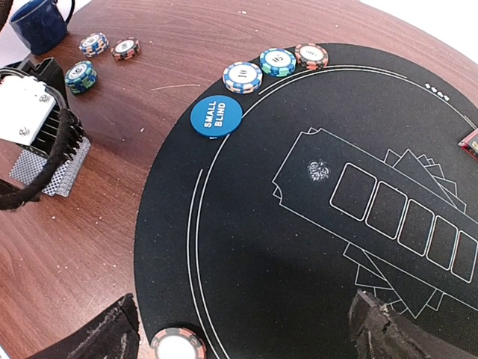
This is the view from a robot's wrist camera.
| the blue disc at (x=216, y=115) grasp width | 0.05 meters |
| camera-to-dark blue mug distance | 0.29 meters |
| measured depth of the blue disc at (x=216, y=115) | 0.23 meters |
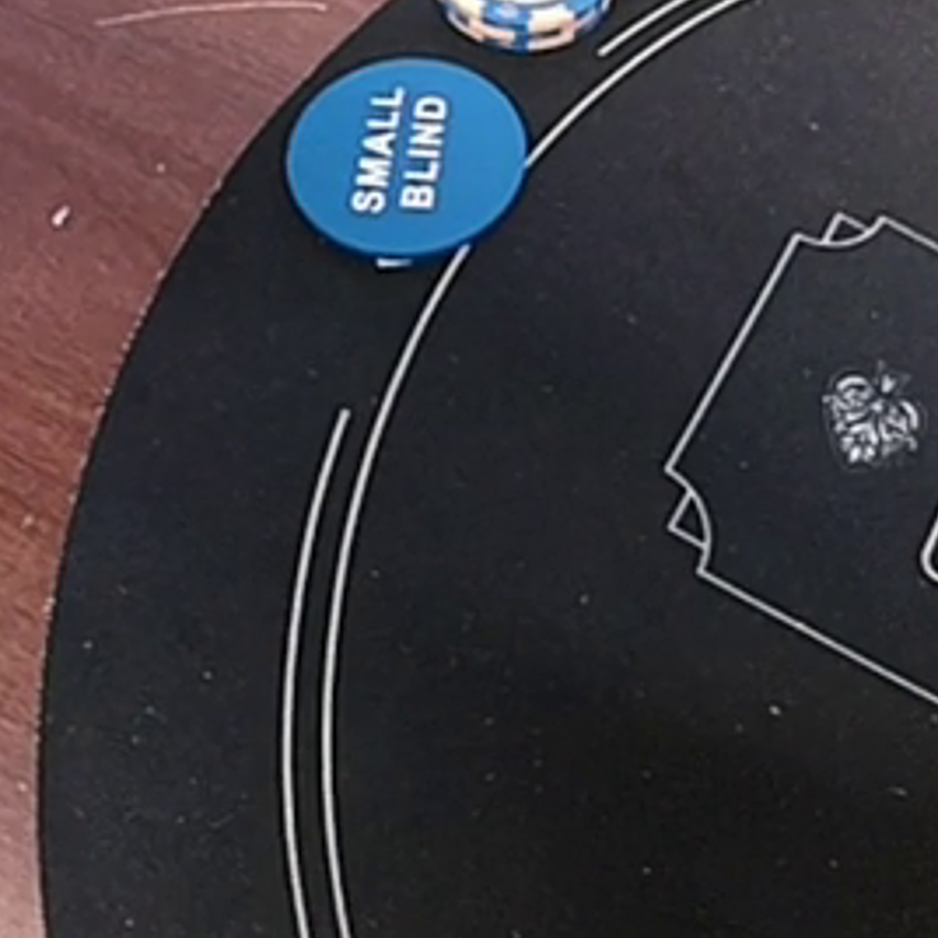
| camera-to-blue disc at (x=407, y=155) distance | 0.24 meters |
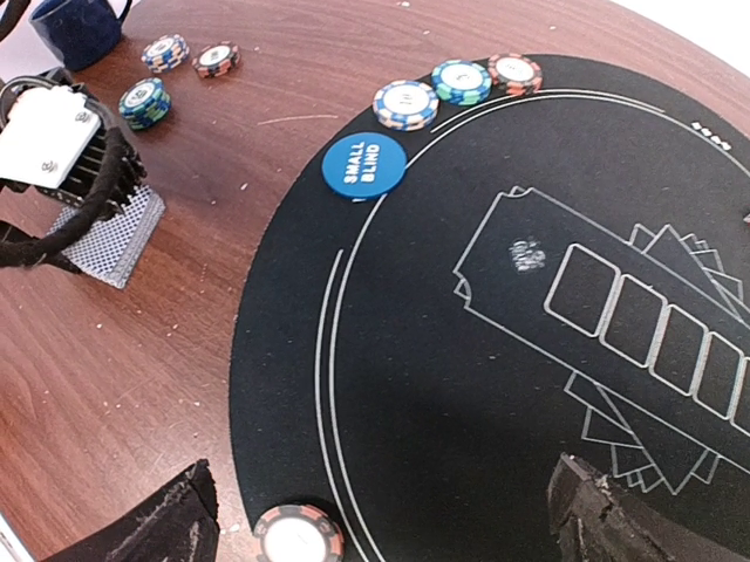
| camera-to-dark blue mug distance | 0.27 meters |
